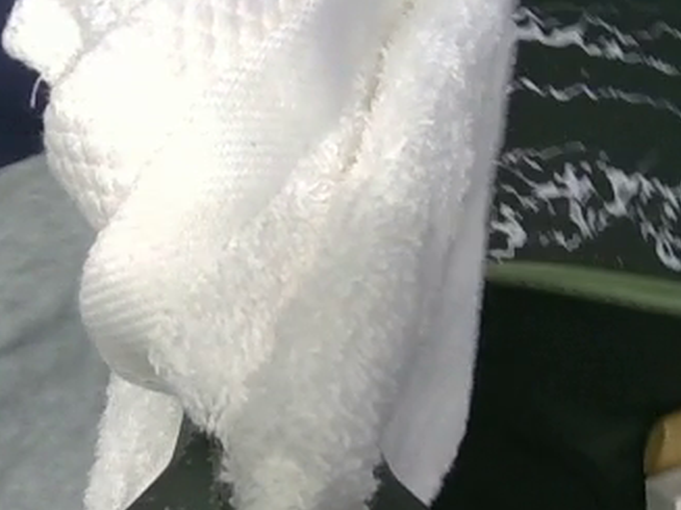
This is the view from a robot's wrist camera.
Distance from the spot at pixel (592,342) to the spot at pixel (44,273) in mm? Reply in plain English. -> They're about 265 mm apart.
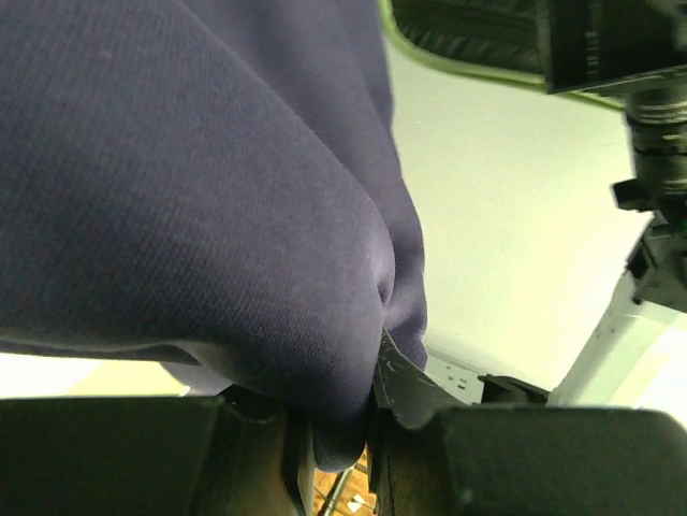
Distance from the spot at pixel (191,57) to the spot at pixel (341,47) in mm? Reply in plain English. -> They're about 124 mm apart.
